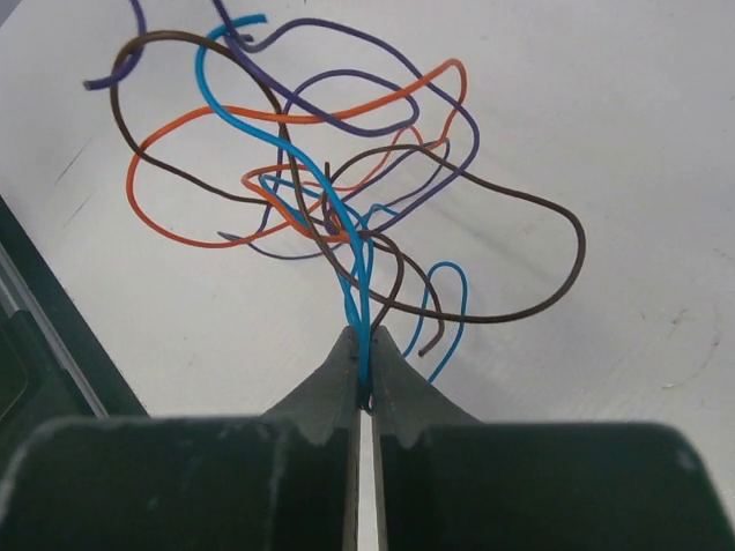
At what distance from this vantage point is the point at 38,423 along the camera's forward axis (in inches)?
11.73

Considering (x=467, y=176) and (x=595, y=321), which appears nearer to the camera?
(x=595, y=321)

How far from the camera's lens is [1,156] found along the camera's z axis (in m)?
0.387

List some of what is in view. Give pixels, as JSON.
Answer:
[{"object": "blue wire", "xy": [355, 240]}]

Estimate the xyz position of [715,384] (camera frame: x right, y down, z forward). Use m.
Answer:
(0.147, 0.046, 0.187)

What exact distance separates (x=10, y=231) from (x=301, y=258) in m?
0.265

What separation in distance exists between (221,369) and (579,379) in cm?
19.4

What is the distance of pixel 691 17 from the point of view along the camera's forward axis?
22.6 centimetres

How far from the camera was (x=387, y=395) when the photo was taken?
8.8cm

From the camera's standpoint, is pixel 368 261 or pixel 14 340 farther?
pixel 14 340

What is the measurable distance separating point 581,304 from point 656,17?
0.156m

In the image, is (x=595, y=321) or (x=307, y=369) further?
(x=307, y=369)

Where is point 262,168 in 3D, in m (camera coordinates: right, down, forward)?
(-0.066, -0.068, 0.287)

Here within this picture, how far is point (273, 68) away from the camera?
0.308 meters

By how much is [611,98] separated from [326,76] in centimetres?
16.8

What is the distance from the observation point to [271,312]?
26.5 cm

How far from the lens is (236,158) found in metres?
0.300

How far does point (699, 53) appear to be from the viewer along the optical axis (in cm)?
22.1
